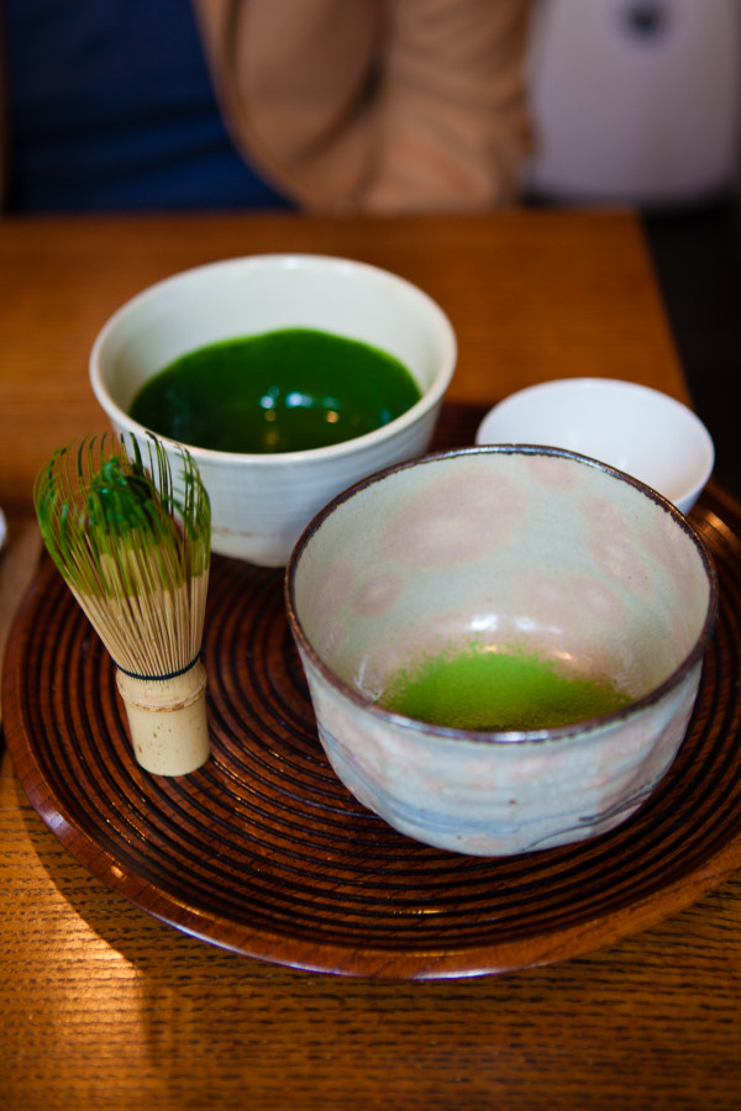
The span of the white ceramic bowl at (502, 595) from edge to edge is 12.4 cm.
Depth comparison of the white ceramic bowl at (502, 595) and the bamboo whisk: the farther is the white ceramic bowl.
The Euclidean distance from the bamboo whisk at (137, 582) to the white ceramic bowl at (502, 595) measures 12.9 cm.
